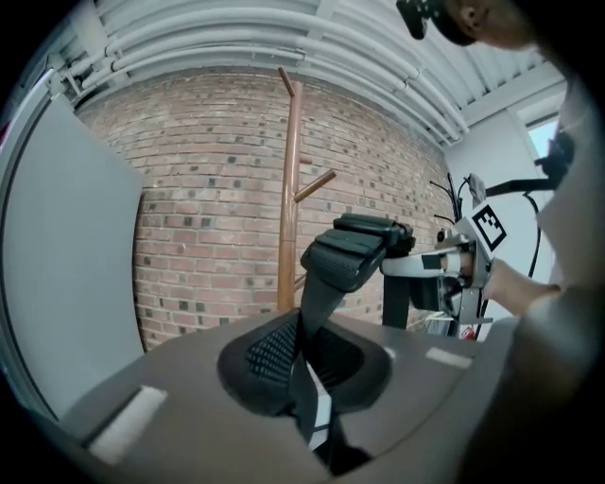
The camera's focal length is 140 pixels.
> Tell me the distance between the camera and pixel x=211, y=209. No need to be exact.
520 mm
> How far is pixel x=201, y=182 from where the picture was taken? No need to be exact.
511 mm
> What's the depth to pixel x=387, y=296? No need to be exact.
168 mm
> Depth-wise, which is further back, pixel x=198, y=233 or pixel x=355, y=173?
pixel x=355, y=173
> What's the camera's distance to pixel x=376, y=302? No need to be exact.
713 mm
> What depth does the camera see pixel x=329, y=186 at? No need to be exact.
669 mm
> how far apart pixel x=201, y=182 and pixel x=198, y=233
No need to be exact.
221 mm
